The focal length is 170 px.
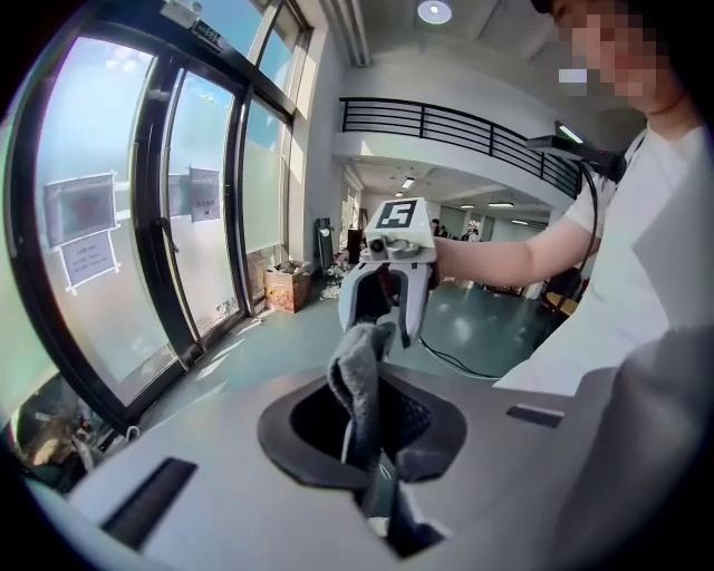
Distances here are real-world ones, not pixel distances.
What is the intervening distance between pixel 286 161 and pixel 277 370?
8.334 ft

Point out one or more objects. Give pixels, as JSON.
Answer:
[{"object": "cloth", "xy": [357, 385]}]

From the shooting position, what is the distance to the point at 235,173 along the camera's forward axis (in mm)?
1176

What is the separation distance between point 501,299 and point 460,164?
3.089 meters

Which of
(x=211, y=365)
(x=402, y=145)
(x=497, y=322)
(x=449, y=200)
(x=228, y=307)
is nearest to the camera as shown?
(x=211, y=365)

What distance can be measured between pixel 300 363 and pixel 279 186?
221.8 cm

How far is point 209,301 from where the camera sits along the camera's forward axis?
124.2 cm

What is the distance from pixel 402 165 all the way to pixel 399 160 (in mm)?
1120

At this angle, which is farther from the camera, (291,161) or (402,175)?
(402,175)

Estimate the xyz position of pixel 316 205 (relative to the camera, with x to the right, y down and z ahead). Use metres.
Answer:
(-0.643, -1.332, 2.631)

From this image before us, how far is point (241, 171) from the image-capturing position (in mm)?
1215

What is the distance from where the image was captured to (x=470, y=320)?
2272mm

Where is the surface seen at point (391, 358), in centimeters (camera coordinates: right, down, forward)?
(35.2, 71.4, 152.2)

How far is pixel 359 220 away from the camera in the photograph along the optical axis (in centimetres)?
664.2

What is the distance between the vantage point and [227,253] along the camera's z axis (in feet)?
4.540

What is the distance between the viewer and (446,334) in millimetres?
1940

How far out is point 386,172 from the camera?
4.244 meters

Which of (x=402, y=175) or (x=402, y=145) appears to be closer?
(x=402, y=145)
